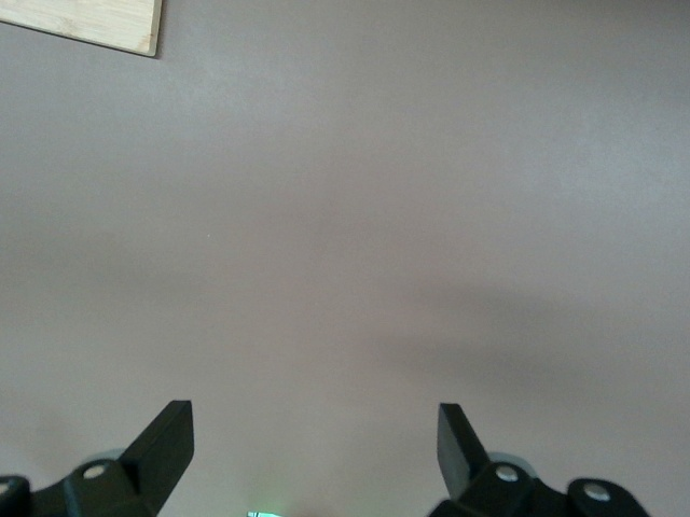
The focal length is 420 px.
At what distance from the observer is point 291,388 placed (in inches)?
23.58

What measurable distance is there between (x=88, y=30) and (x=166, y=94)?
109mm

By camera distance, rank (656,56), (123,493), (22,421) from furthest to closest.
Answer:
(22,421)
(656,56)
(123,493)

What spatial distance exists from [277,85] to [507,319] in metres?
0.42

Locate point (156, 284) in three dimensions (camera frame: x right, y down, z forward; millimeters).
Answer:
(-261, 34, 569)

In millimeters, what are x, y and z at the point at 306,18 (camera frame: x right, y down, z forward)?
(-48, -284, 487)

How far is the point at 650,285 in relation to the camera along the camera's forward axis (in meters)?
0.55

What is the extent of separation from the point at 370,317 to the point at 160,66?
1.354 ft

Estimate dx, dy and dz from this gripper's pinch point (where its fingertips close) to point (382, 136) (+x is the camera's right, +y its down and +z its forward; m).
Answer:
(0.053, -0.213, 0.351)

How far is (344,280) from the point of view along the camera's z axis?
560 millimetres

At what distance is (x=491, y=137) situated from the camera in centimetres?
51.2

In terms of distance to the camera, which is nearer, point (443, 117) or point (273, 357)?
point (443, 117)

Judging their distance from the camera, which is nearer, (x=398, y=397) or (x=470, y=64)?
(x=470, y=64)

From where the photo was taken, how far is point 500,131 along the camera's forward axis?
1.672 ft

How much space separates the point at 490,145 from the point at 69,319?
0.62 m

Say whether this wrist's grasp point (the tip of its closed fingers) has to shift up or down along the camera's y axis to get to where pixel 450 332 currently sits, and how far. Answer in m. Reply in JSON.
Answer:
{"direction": "down", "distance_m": 0.039}

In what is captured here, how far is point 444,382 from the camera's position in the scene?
58.9 centimetres

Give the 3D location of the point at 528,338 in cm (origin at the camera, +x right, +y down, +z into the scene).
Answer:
(24.8, 10.8, 57.0)

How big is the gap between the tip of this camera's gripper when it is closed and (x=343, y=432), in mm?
490

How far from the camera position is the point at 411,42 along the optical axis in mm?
489

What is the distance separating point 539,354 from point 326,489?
37.8 centimetres

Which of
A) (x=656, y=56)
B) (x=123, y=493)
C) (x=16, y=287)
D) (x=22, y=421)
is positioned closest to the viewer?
(x=123, y=493)

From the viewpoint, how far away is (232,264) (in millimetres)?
559

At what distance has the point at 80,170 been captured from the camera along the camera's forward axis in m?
0.54

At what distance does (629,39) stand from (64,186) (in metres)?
0.72

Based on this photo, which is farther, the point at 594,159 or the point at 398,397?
the point at 398,397

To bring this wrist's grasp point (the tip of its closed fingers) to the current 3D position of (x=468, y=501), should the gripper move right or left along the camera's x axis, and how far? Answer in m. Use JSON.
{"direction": "right", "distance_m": 0.038}
